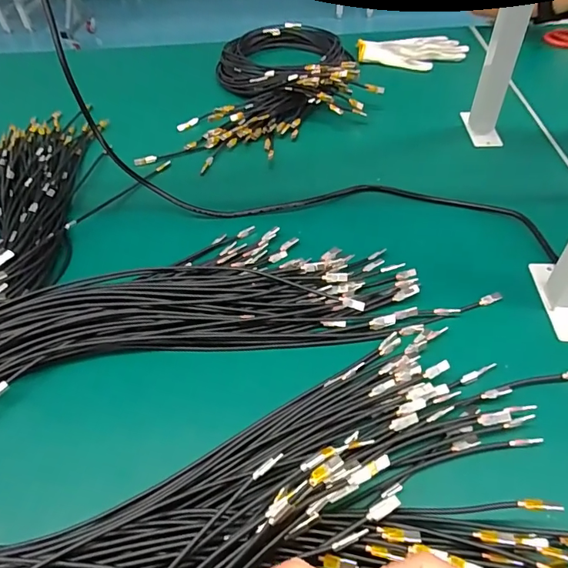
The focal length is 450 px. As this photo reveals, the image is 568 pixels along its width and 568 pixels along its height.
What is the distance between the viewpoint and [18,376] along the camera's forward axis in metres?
0.407

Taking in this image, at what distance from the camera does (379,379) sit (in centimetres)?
38.0

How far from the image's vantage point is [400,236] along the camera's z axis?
1.682 ft

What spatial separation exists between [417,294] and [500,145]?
1.081 ft

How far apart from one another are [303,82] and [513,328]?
0.492m

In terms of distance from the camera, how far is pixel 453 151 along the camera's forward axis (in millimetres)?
655

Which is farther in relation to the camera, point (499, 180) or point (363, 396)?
point (499, 180)

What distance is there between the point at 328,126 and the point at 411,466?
521 mm

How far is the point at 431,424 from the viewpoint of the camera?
354mm

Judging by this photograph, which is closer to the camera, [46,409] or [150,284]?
[46,409]

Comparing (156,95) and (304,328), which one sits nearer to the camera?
(304,328)

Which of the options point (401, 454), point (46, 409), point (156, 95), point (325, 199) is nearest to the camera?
point (401, 454)

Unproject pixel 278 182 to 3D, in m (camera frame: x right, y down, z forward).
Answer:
(-0.008, -0.140, 0.627)

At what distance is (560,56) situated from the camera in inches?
36.19

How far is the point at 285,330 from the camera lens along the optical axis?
0.439m

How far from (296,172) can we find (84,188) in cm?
30.1

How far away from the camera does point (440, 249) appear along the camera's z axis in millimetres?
494

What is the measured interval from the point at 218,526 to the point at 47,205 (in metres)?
0.466

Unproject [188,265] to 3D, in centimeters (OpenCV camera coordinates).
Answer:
(-10.8, -2.1, 51.1)

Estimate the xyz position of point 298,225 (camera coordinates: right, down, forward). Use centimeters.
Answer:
(1.7, -7.0, 54.0)

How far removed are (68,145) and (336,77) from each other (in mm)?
431

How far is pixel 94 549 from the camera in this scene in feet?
0.942

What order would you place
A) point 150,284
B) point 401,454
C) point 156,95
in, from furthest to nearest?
point 156,95, point 150,284, point 401,454
